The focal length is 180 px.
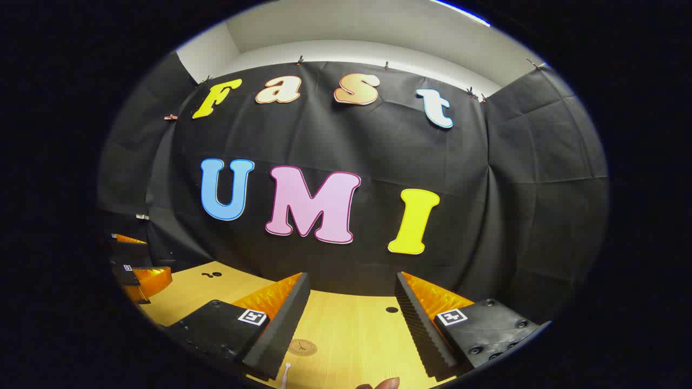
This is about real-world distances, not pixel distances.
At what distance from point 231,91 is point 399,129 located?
0.964 metres

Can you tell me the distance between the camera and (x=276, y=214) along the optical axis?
2.194ft

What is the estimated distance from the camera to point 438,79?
2.424 ft

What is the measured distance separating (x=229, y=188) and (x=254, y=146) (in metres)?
0.242

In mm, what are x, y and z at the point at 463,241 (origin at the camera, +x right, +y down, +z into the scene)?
(539, 225, 660)

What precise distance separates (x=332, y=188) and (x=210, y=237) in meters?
0.701

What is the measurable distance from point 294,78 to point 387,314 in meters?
1.341

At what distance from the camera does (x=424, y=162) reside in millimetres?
670

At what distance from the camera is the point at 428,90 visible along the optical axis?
0.713 m

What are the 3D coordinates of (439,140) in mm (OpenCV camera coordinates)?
(422, -307, 677)

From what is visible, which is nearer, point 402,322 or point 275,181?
point 402,322

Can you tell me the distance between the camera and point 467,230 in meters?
0.661

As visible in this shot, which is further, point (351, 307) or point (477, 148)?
point (477, 148)

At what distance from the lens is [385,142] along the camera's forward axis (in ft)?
2.185

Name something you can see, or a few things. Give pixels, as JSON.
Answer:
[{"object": "round tan coaster", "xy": [303, 347]}, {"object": "wooden desktop", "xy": [357, 335]}, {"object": "toothbrush", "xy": [285, 375]}]

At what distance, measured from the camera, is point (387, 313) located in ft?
1.775

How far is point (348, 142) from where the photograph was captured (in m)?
0.674
